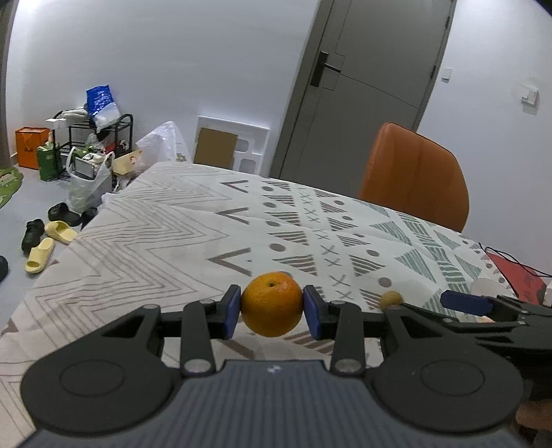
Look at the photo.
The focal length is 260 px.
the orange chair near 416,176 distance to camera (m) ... 0.72
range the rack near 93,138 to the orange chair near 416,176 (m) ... 1.78
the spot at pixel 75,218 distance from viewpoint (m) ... 1.17
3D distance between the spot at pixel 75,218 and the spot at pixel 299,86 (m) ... 1.55
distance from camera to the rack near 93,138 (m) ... 1.29
